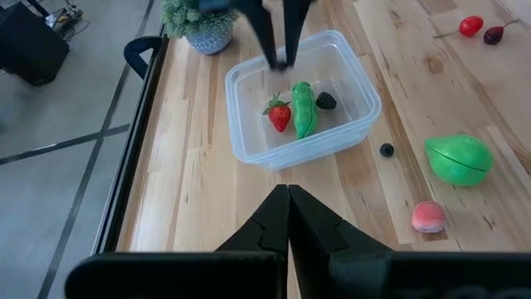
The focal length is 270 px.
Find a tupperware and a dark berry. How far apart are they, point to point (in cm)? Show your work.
Tupperware: at (259, 93), depth ≈ 41.9 cm
Dark berry: at (326, 100), depth ≈ 36.0 cm
Gap across the image ≈ 9.5 cm
Depth gap = 41.9 − 36.0 = 5.9 cm
Distance = √(gap across the image² + depth gap²) = √(9.5² + 5.9²) = 11.2 cm
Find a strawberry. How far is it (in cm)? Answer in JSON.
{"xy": [279, 115], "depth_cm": 36.6}
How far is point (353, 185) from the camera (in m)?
0.304
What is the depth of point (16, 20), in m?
2.714
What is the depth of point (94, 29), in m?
3.418
